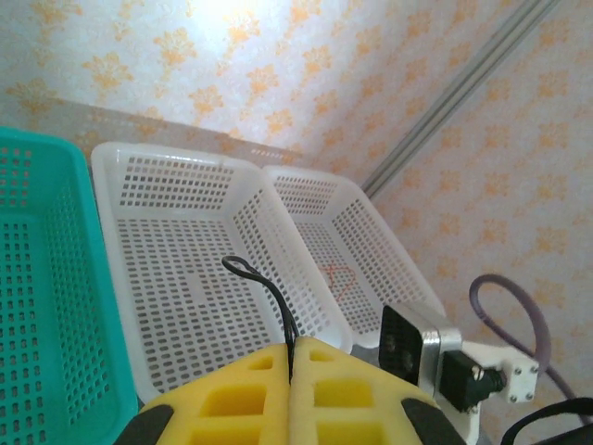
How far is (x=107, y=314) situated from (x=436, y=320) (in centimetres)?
27.5

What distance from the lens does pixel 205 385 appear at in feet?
0.225

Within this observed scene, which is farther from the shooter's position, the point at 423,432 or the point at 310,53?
the point at 310,53

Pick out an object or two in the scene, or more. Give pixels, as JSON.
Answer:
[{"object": "black cable", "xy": [280, 297]}, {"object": "red-orange cable", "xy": [350, 273]}]

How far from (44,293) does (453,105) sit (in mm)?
788

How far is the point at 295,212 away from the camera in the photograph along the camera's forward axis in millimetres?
746

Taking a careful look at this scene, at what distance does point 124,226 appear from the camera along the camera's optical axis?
1.682ft

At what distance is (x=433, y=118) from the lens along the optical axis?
797mm

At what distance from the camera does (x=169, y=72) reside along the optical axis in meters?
0.508

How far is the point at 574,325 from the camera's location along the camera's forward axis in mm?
609

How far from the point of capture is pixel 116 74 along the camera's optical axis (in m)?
0.481

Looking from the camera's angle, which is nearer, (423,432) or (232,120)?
(423,432)

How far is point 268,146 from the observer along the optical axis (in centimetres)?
69.5

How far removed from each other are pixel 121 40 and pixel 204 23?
0.106 meters

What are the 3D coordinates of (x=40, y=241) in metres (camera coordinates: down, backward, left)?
(0.022, -0.435, 0.303)

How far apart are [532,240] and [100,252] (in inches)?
27.55

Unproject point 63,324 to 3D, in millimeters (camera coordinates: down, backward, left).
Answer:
(102, -367, 232)

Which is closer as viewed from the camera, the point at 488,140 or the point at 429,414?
the point at 429,414
